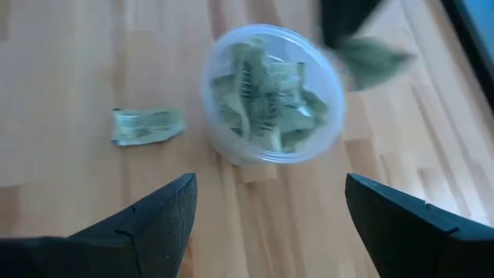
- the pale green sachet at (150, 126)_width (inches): 1.2
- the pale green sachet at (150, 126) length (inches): 2.3
